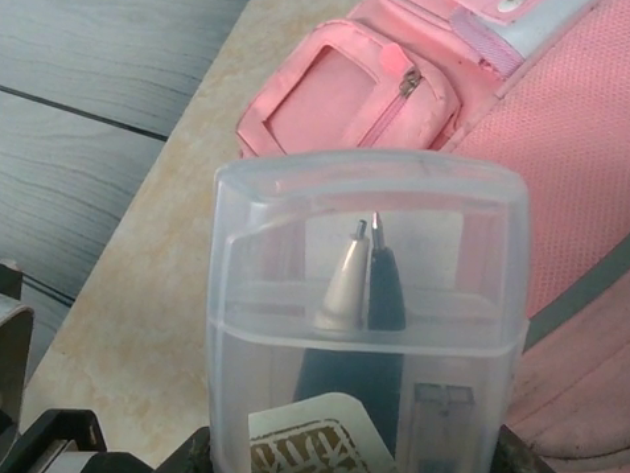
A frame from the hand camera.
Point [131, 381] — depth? 46.6cm or so.
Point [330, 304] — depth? 7.7cm or so.
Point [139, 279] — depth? 52.8cm or so.
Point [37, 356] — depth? 61.6cm or so.
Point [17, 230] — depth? 59.9cm or so.
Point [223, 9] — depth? 69.6cm or so.
